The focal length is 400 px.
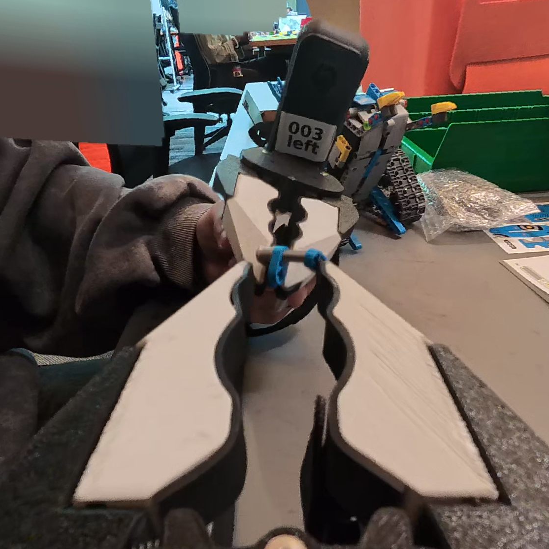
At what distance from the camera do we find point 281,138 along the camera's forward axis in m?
0.291

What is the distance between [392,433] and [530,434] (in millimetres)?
25

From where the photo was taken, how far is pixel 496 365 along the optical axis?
0.939ft

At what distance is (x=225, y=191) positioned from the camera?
21.5 centimetres

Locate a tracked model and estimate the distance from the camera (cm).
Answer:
(380, 160), 43.8 cm

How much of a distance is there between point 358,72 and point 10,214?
0.286 metres

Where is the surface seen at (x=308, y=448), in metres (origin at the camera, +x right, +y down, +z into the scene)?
(0.022, 0.109, 0.237)

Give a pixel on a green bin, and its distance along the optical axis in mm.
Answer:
(524,150), 533 mm

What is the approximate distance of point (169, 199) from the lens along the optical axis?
33.0 centimetres

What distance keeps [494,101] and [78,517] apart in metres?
0.816

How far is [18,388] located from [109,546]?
1.040 feet

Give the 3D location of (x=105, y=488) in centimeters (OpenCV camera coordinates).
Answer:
(-2.7, 3.5, 6.2)

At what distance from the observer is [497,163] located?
1.783 feet

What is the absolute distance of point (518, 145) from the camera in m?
0.528

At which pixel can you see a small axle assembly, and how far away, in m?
[291, 258], 0.156 m

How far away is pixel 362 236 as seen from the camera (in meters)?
0.482

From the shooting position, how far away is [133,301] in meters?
0.352
